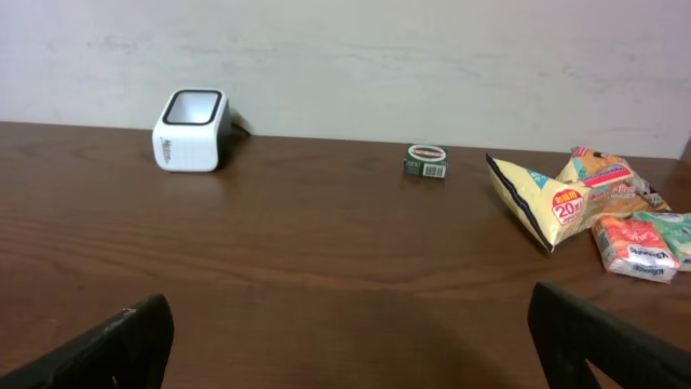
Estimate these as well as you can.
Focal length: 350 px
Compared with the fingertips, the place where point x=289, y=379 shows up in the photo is lower.
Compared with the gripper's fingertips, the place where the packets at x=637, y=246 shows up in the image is higher.
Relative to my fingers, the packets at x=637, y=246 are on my right.
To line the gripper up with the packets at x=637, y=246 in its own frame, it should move 30.7 centimeters right and 13.1 centimeters down.
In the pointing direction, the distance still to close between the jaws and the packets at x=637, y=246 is 23.7 centimeters.
